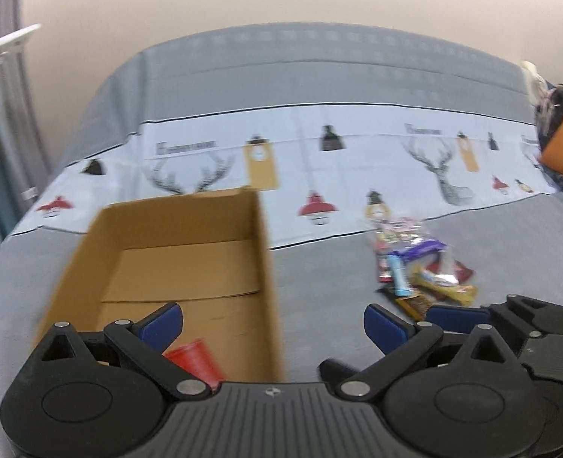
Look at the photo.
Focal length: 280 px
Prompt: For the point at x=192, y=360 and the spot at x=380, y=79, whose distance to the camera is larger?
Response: the spot at x=380, y=79

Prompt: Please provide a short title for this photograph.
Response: Gripper Above an Open Box and Colourful Items

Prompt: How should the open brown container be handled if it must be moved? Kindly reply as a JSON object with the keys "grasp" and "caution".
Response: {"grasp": "Hold it by its opposite outer sides and lift it evenly.", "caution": "Keep it level so that the item inside does not slide or fall out."}

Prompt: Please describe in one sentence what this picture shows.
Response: A gripper with dark, rounded parts and blue pads is positioned over a grey surface that holds an open brown box with a red item inside and a small pile of colourful objects, with a white cloth printed with deer heads and lamps behind them.

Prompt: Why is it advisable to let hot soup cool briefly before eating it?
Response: Allowing it to cool briefly helps to prevent burns to the mouth and tongue.

